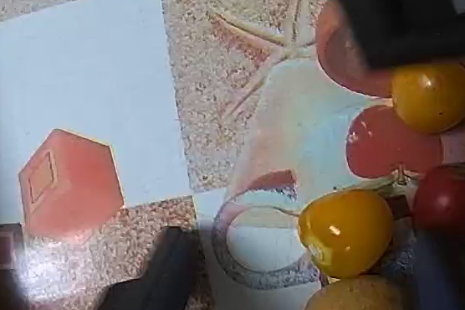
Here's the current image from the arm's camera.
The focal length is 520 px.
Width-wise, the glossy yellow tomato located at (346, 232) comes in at 21 millimeters.
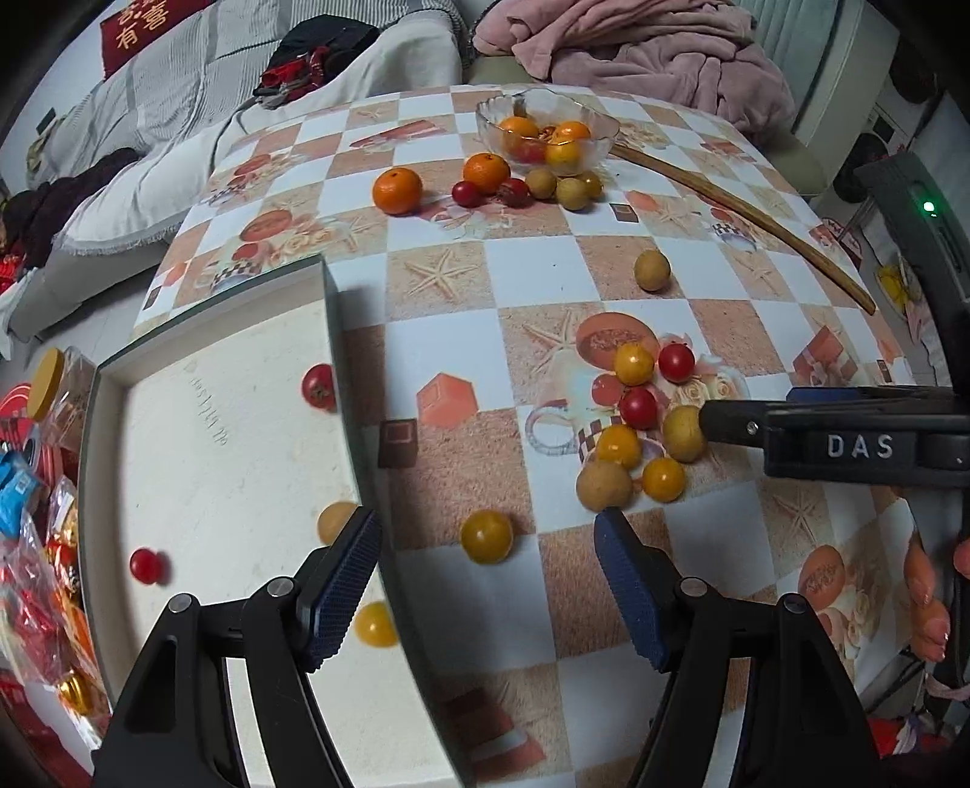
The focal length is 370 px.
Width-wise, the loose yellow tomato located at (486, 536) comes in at 24 millimeters.
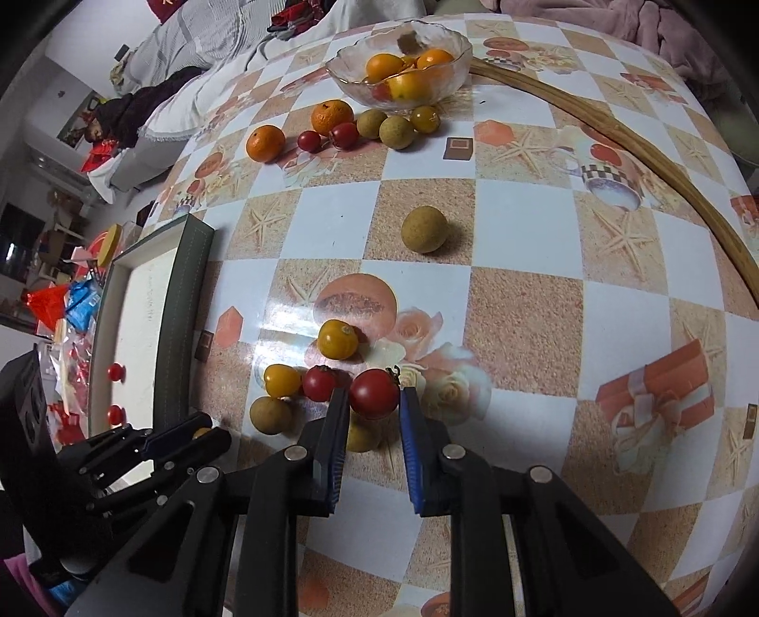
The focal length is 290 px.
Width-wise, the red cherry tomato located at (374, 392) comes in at 21 millimeters.
